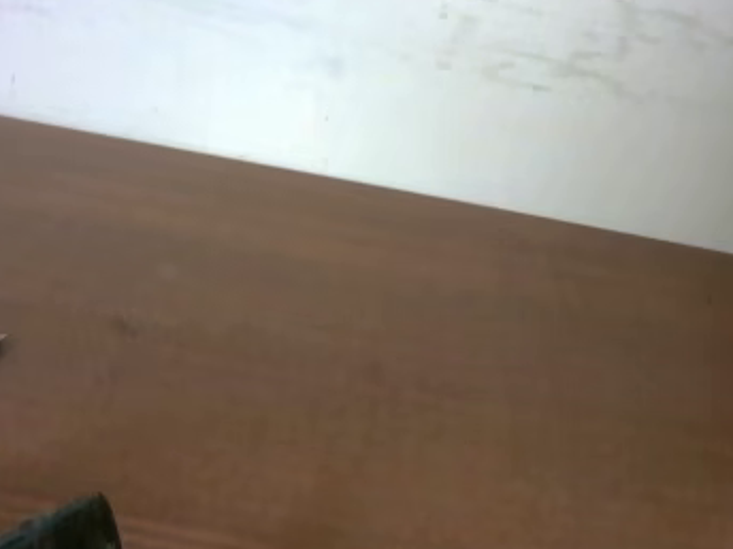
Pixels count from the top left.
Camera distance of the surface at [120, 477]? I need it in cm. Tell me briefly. About 31.1 centimetres from the camera.
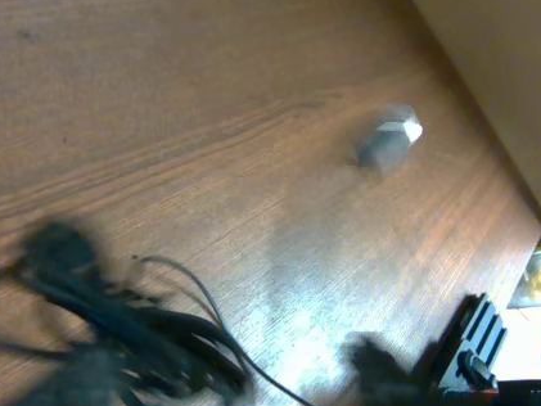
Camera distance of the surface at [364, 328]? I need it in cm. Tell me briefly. About 44.2 centimetres from the camera.
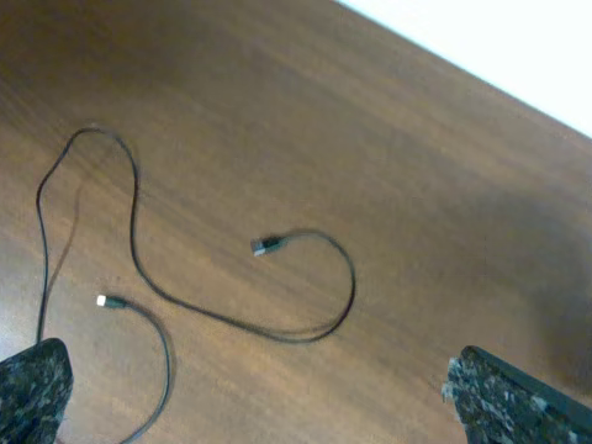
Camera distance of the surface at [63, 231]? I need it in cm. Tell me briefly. About 41.7 centimetres from the camera.
